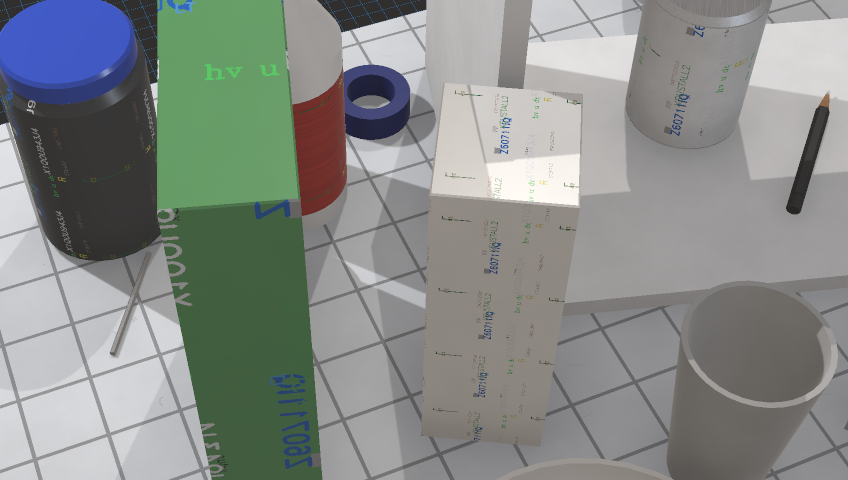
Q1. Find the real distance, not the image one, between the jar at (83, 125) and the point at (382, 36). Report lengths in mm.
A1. 285 mm

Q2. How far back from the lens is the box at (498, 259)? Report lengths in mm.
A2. 608 mm

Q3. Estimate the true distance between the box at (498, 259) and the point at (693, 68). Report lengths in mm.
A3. 256 mm

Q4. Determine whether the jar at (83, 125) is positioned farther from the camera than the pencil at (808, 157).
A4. no

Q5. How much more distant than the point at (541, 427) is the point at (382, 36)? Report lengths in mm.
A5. 226 mm

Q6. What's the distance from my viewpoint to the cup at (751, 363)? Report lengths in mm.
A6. 696 mm

